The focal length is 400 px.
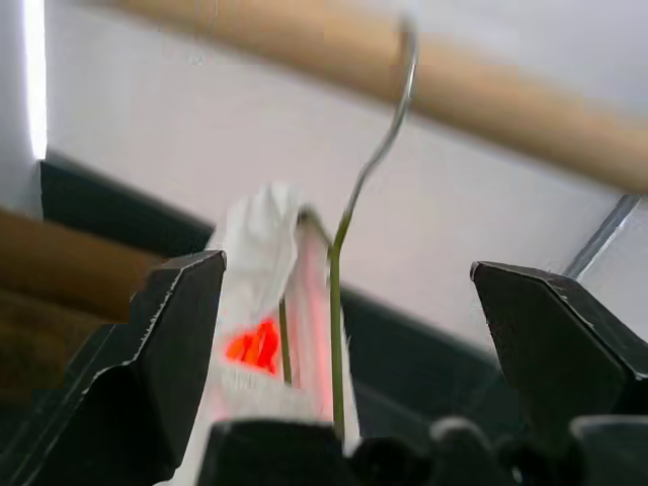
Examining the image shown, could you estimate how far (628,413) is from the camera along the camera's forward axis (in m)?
0.060

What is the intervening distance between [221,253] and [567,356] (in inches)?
3.18

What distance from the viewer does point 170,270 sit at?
0.076 m

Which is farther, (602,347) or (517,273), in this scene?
(517,273)

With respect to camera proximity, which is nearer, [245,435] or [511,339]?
[245,435]

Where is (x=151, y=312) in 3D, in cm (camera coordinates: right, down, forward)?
(-2.8, 1.2, 6.6)

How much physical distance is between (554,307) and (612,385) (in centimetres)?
1.6

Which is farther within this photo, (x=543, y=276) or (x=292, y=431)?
(x=543, y=276)

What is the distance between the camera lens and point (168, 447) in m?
0.067

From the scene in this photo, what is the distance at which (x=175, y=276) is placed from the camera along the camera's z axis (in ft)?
0.243

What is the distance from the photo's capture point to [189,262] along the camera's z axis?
8.4cm

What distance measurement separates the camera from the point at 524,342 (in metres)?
0.082

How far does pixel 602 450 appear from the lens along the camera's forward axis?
0.047 meters

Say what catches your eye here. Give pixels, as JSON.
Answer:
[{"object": "hanger", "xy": [341, 233]}]

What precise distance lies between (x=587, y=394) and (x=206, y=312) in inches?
2.95

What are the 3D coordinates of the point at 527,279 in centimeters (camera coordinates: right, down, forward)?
(4.4, 0.8, 8.3)

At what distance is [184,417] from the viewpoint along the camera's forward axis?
75mm

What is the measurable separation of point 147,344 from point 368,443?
0.119 feet
